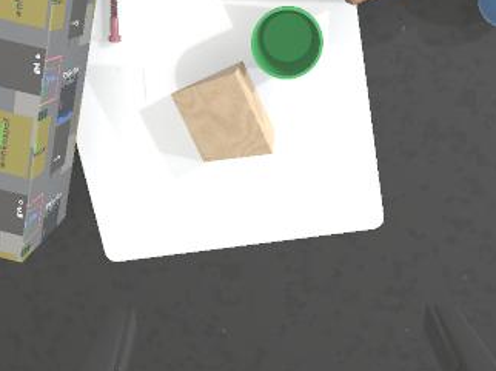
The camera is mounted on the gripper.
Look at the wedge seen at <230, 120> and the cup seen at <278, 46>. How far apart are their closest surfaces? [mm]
13

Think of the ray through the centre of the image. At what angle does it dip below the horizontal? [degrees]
70

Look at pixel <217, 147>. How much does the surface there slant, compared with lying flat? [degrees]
45

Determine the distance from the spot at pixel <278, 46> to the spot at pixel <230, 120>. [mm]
67

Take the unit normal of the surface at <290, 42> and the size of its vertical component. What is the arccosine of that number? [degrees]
0

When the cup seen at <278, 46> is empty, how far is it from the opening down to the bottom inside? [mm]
42

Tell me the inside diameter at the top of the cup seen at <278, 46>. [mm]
42

